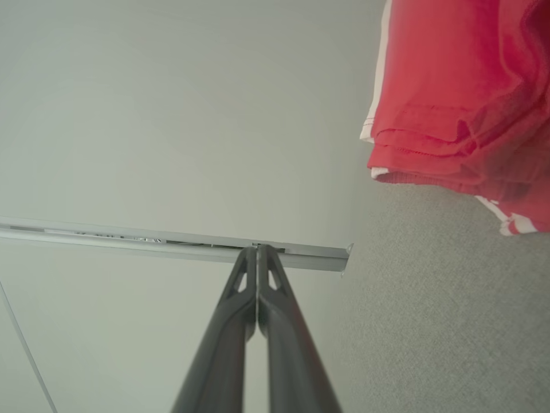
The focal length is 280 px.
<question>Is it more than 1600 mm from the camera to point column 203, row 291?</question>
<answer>No</answer>
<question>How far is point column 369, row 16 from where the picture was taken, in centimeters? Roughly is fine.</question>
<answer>I'd say 58 cm.</answer>
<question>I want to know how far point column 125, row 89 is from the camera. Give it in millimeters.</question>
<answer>Around 593 mm.</answer>
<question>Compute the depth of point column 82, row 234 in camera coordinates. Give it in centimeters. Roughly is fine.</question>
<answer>The depth is 71 cm.</answer>
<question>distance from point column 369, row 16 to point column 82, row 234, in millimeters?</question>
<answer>829 mm or so.</answer>
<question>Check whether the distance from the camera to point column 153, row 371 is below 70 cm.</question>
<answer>No</answer>
